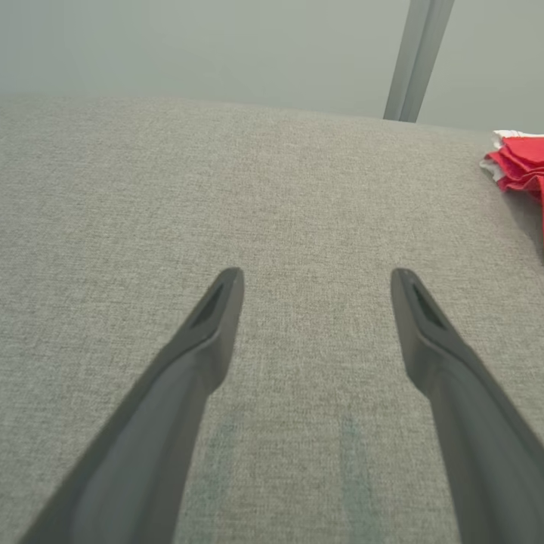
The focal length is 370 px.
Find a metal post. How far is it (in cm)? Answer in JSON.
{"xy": [415, 60], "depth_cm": 62.8}
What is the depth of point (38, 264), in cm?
18.3
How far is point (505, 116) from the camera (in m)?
0.69
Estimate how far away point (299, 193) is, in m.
0.25
